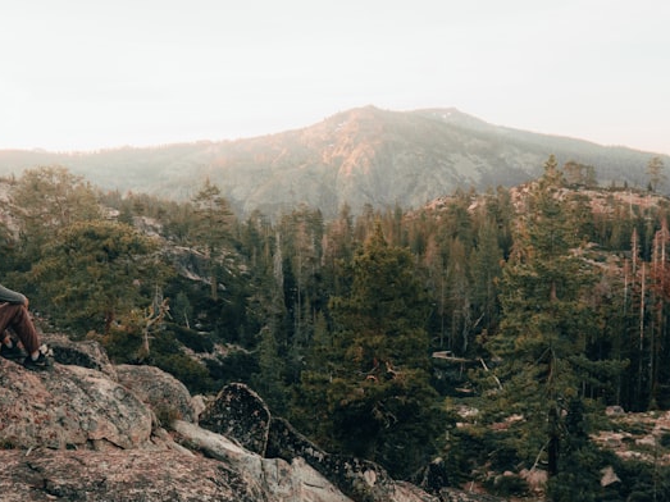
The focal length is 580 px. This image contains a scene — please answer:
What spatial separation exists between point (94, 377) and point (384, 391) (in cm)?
1714

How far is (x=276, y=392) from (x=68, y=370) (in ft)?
136

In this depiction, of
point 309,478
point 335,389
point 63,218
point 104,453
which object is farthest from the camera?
point 63,218

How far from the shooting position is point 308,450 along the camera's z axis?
1462 centimetres

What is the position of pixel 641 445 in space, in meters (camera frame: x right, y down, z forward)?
(28.25, 18.30, 55.98)

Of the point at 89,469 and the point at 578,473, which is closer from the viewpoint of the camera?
the point at 89,469

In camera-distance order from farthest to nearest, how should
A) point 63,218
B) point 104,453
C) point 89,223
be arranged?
point 63,218 > point 89,223 > point 104,453

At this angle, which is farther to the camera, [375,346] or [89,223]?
[89,223]

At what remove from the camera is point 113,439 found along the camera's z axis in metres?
9.58

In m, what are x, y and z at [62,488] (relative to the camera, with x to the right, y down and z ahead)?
(-3.21, 2.80, 6.33)

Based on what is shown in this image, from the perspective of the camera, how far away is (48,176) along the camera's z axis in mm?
54598

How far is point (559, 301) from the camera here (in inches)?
1114

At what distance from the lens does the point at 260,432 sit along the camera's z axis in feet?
46.6

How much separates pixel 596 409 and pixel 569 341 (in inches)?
141

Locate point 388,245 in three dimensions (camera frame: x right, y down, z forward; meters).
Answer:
(2.57, -0.20, 29.54)

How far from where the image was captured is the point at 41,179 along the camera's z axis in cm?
5445

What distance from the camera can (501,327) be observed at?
30.2m

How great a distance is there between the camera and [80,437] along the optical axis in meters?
9.08

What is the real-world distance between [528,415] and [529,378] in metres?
1.87

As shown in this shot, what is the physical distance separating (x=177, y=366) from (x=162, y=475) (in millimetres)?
27980

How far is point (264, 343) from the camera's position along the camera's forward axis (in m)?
56.9

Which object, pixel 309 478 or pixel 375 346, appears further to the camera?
pixel 375 346

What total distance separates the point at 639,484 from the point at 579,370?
24107mm
